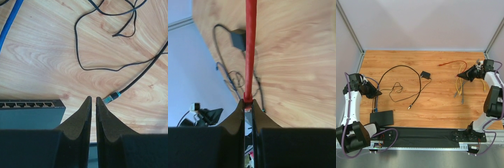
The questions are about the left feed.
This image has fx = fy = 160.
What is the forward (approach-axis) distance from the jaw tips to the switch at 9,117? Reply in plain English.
2 cm along the approach axis.
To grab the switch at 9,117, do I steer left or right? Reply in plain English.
For the switch at 9,117, it's left.
